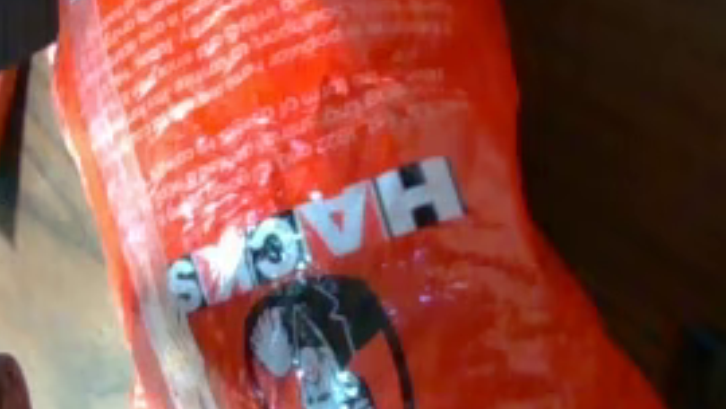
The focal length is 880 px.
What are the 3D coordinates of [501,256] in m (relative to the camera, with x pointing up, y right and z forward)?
(-0.005, 0.013, 0.081)

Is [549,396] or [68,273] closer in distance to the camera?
[549,396]

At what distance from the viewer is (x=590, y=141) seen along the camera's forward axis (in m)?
0.102

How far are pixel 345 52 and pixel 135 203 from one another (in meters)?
0.030

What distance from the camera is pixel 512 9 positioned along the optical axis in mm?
105

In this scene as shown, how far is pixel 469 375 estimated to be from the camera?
80mm

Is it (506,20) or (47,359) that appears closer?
(506,20)

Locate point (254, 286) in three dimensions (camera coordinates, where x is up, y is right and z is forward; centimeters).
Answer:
(-0.8, -1.1, 8.5)

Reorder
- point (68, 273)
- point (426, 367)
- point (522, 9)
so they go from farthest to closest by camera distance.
point (68, 273)
point (522, 9)
point (426, 367)

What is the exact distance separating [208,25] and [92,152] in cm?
2.4

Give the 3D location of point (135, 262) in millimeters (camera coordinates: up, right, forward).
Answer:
(-6, -25, 96)

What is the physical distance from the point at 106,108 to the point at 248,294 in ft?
0.091

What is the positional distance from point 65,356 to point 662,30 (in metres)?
0.167

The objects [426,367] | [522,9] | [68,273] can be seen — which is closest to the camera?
[426,367]

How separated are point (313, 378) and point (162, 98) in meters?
0.032

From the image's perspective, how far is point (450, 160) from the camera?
0.081m

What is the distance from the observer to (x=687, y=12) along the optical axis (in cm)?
9.1

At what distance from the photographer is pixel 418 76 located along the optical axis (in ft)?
0.269

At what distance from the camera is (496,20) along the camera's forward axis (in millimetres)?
90

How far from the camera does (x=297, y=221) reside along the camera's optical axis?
0.271 feet

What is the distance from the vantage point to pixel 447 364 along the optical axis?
0.261 ft

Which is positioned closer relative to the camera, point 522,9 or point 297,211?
point 297,211
